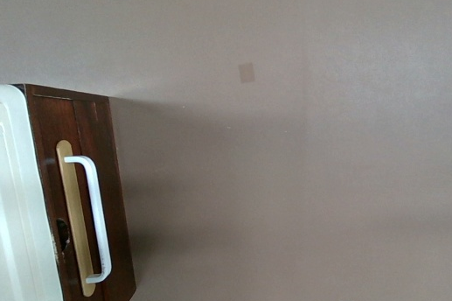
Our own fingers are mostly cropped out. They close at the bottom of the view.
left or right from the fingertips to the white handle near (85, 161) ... left
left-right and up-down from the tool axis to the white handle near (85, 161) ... 20.6 cm left / 3.7 cm up
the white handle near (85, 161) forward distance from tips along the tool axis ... 26.8 cm
